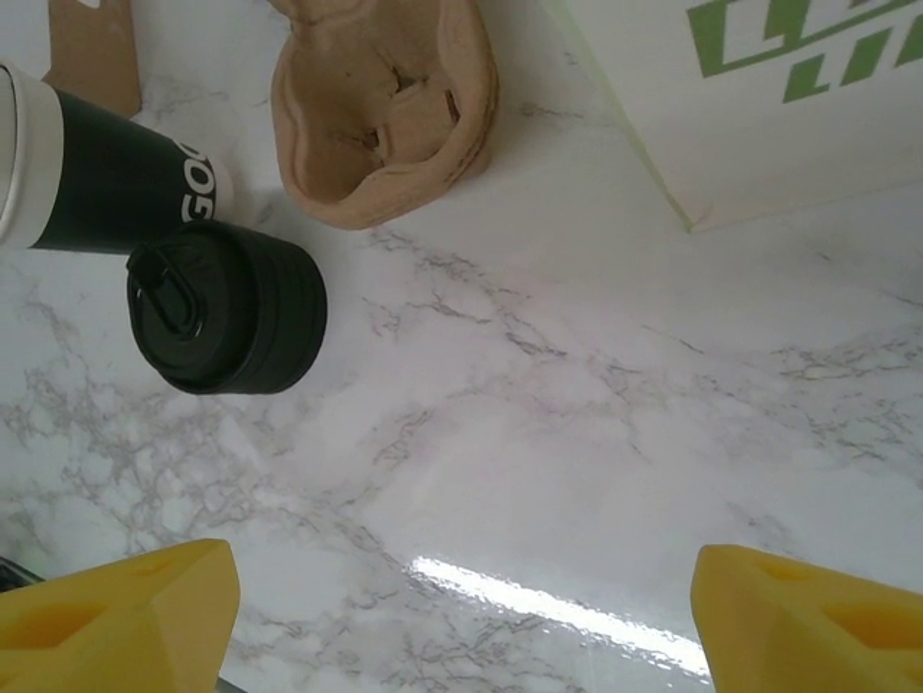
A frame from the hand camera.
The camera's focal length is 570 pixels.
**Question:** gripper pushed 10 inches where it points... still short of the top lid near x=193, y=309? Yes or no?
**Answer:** no

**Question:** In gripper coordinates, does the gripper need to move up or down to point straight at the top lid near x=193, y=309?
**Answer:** down

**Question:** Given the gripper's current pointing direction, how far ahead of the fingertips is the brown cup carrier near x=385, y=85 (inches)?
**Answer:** 9.3

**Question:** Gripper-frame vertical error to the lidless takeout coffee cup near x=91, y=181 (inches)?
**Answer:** 1.4 up

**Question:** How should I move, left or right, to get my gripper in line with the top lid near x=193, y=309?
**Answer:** left

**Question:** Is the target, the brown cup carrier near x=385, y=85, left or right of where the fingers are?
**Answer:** left

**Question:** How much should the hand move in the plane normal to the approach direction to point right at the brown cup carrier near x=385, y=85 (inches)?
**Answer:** 1.6 left and 2.9 up

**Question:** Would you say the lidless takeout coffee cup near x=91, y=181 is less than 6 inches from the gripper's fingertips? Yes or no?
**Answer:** no

